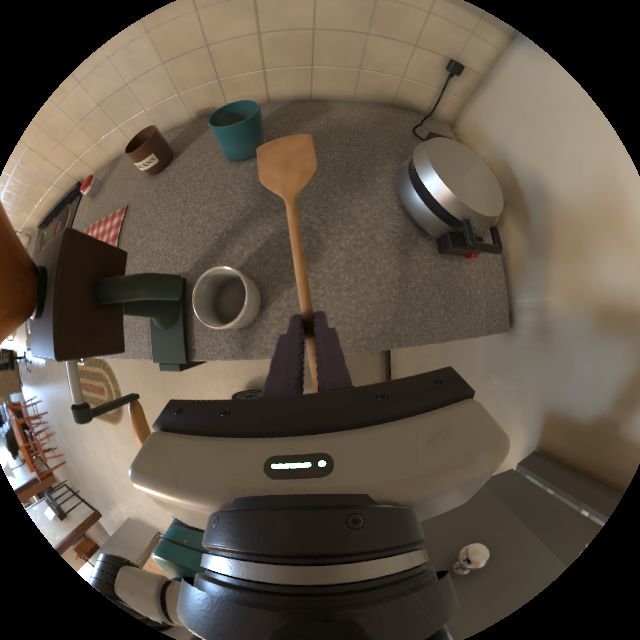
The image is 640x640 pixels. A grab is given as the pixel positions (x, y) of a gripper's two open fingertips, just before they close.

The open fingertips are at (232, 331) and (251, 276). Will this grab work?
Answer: Yes

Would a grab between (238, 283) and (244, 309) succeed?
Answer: No

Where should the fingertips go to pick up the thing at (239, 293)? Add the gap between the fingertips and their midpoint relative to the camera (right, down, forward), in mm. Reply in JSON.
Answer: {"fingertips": [[229, 330], [247, 275]], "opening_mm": 90, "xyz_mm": [-126, -27, 307]}

